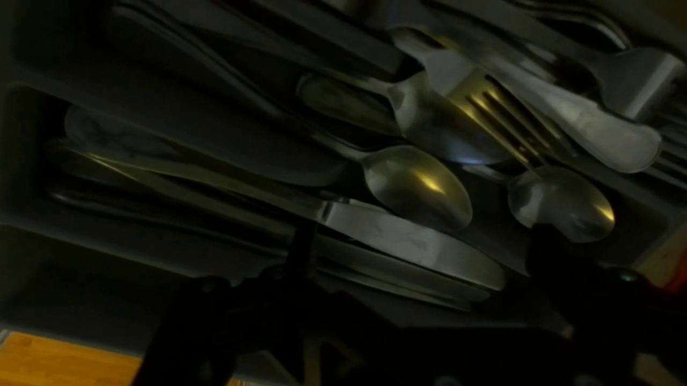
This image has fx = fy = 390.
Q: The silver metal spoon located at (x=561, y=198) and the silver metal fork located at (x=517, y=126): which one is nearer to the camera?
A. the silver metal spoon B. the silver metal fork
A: B
